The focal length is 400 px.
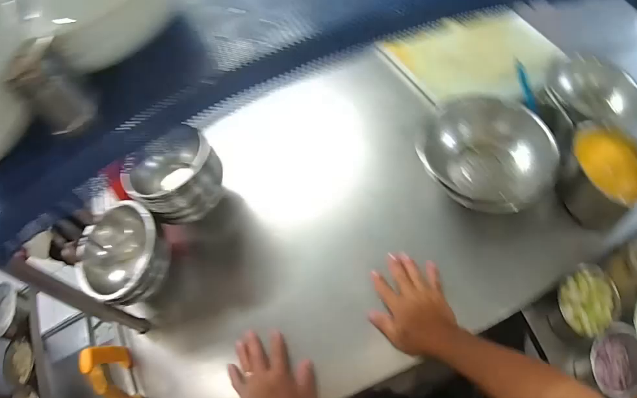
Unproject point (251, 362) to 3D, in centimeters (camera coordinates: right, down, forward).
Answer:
(-10.9, 25.1, 57.6)

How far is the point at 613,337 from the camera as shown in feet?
1.751

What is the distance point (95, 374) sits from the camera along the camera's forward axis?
0.499 meters

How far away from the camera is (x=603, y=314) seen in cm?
53.4

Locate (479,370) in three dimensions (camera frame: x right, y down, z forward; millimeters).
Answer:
(208, 219, 450)

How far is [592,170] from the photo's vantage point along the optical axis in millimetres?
575

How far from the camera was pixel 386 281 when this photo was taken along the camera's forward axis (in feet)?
2.047

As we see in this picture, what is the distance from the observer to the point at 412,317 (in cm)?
56.1

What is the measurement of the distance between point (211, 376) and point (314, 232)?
32.1 cm

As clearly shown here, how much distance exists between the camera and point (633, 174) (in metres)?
0.564

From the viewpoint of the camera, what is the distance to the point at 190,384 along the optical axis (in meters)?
0.621

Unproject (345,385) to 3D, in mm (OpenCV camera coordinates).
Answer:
(38, 285, 562)

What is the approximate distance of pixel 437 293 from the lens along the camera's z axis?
581 millimetres
